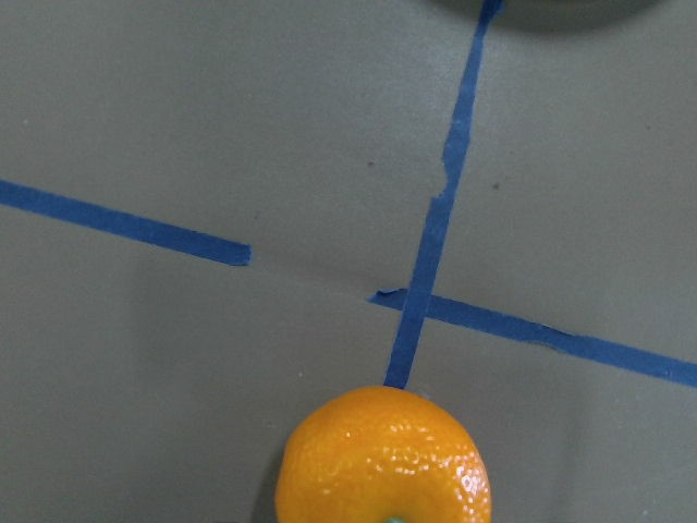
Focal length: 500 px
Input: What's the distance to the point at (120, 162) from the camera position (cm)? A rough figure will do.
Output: 21cm
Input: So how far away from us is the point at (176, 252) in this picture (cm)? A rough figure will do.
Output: 21cm
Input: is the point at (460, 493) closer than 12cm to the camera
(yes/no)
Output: No
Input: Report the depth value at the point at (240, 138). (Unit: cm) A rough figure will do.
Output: 21cm
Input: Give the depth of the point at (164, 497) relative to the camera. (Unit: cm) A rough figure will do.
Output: 20cm
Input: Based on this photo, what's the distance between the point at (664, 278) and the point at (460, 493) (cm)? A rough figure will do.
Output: 14cm
